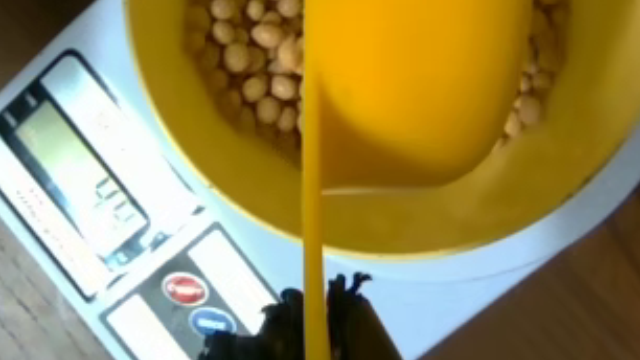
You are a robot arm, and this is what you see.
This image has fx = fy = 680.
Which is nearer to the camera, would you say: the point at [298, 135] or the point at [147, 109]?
point at [298, 135]
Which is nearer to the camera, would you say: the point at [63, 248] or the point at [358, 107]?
point at [358, 107]
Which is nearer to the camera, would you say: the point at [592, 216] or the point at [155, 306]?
point at [592, 216]
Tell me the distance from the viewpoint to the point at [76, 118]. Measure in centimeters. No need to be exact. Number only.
22
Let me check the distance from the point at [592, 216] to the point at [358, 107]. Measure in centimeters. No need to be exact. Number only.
13
